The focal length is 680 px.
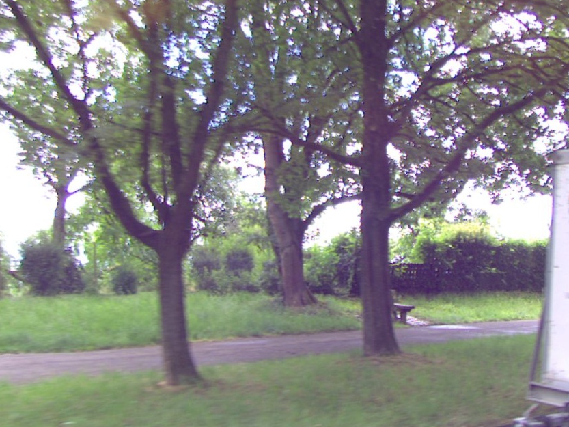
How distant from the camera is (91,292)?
19314mm

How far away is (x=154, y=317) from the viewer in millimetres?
15190

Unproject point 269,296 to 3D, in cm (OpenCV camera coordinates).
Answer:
(-41, 229, 1929)

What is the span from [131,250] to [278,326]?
41.9 feet

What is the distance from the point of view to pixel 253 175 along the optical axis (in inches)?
718

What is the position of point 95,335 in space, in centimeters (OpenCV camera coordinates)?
(-361, 226, 1297)

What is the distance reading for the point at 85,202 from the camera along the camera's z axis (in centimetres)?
2403

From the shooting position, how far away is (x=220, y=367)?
861 centimetres

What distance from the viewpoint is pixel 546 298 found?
18.4ft

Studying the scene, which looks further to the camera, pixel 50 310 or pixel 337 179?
pixel 50 310

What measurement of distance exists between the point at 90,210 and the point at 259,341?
40.1 ft

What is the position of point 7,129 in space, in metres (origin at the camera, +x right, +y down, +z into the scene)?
(-3.55, -1.02, 8.88)

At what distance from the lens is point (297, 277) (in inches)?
699

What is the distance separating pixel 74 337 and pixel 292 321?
203 inches

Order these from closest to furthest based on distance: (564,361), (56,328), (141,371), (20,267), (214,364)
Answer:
(564,361)
(141,371)
(214,364)
(56,328)
(20,267)

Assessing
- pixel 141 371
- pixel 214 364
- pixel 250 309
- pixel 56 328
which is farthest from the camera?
pixel 250 309

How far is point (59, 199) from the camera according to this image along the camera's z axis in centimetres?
2310

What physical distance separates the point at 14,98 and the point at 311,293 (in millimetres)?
13941

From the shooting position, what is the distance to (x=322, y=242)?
22714mm

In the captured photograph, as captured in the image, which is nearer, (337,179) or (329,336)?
(337,179)

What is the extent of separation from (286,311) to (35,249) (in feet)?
27.2

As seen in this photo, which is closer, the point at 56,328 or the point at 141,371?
the point at 141,371

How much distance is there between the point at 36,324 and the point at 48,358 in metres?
3.60
